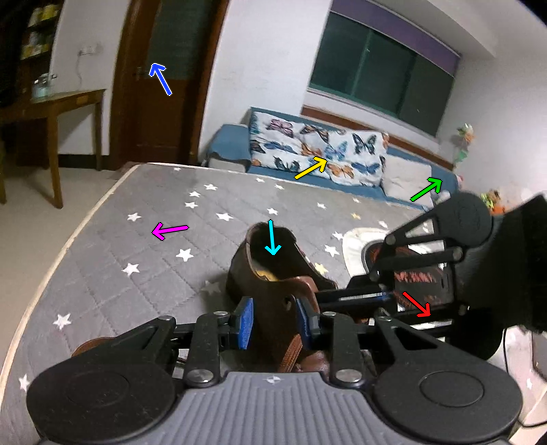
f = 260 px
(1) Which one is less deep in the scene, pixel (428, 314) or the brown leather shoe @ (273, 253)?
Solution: Pixel (428, 314).
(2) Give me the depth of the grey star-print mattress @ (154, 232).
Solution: About 35.0 centimeters.
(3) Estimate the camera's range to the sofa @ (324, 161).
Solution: About 184.8 centimeters.
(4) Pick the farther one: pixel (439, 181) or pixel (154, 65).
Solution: Pixel (439, 181).
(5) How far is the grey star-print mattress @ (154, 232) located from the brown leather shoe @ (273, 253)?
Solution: About 18.9 centimeters.
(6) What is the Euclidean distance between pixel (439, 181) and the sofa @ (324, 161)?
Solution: About 133.9 centimeters.
